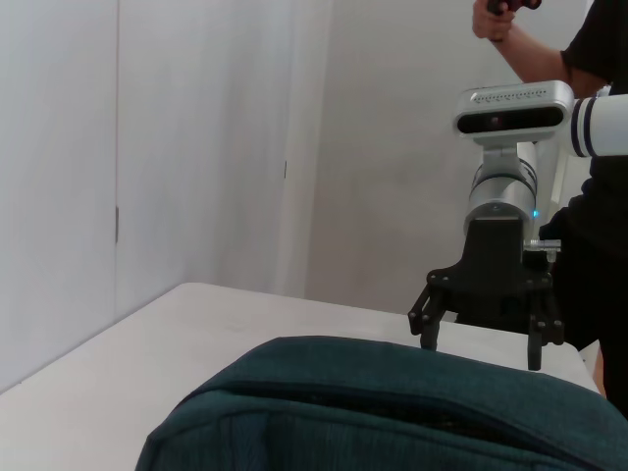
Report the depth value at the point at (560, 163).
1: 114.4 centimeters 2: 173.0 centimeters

2

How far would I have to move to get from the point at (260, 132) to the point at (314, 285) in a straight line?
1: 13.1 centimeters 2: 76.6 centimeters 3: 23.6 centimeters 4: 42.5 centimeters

2

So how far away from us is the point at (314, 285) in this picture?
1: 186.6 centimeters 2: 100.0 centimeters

1

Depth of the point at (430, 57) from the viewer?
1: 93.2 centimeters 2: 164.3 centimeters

2

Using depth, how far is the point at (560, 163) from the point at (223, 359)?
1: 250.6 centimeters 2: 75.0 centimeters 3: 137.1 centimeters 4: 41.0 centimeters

3

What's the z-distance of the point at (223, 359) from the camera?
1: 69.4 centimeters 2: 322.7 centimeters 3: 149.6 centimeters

1

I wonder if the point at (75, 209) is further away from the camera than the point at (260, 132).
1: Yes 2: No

2

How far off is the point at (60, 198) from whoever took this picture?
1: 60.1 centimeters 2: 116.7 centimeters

1

